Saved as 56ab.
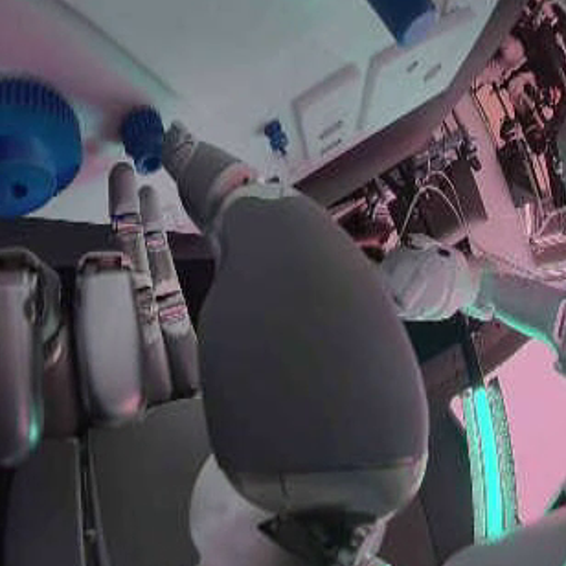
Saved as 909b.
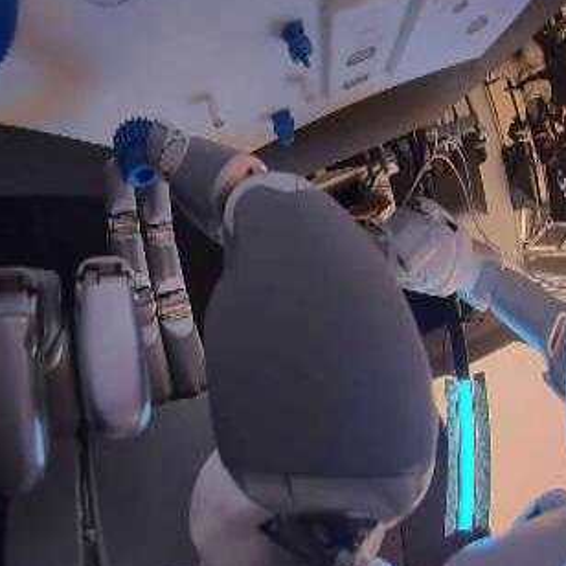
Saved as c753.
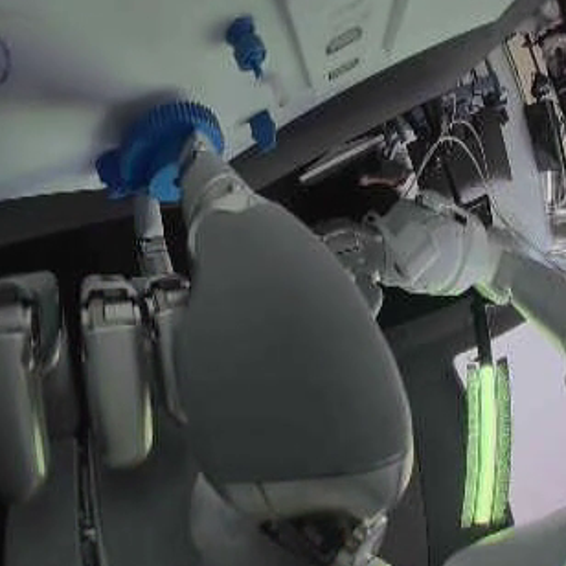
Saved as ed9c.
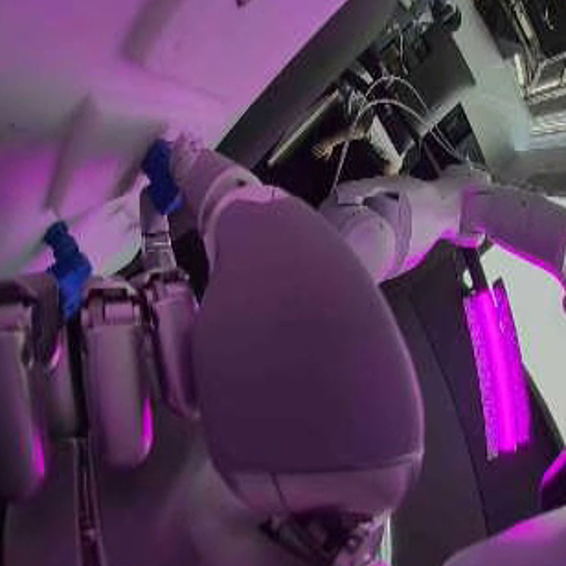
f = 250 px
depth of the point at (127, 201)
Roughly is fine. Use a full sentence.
Along the camera's viewing axis, the point at (127, 201) is 14 cm out.
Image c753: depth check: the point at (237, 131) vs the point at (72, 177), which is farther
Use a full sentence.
Ranking the point at (237, 131) and the point at (72, 177) by depth, the farther comes out as the point at (237, 131).
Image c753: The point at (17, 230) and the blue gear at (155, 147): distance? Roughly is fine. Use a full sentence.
The direct distance between the point at (17, 230) and the blue gear at (155, 147) works out to 16 cm.
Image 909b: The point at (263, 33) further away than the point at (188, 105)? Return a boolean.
False
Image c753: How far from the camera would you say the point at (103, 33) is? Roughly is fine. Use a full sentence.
Measured from the camera, the point at (103, 33) is 5 cm away.
